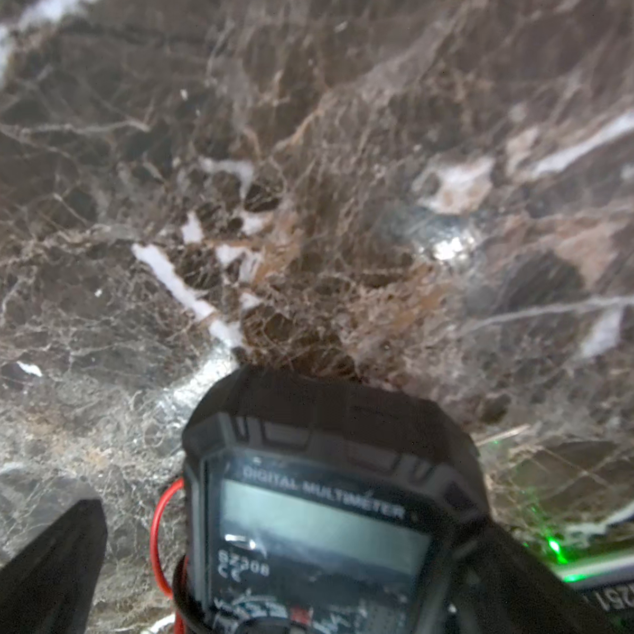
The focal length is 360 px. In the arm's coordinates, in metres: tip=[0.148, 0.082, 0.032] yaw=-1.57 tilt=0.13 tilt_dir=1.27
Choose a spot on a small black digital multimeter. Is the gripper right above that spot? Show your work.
Small black digital multimeter: pixel (320, 527)
Where the gripper would land: (272, 520)
Error right in the picture ≈ 0.012 m
Error up in the picture ≈ 0.014 m
Picture right, in the arm's axes = (cos(yaw), sin(yaw)) = (cos(-1.57), sin(-1.57)) = (0.001, -1.000)
Picture up, in the arm's axes = (-sin(yaw), cos(yaw)) = (1.000, 0.001)
Move = error right × picture right + error up × picture up = 0.012 × (0.001, -1.000) + 0.014 × (1.000, 0.001) = (0.014, -0.012) m
New position = tip + move = (0.148, 0.082) + (0.014, -0.012) = (0.162, 0.070) m
Distance to move = √(0.014² + (-0.012)²) = 0.018 m
Lined up (within 0.02 m)? 0.018 < 0.02, so yes
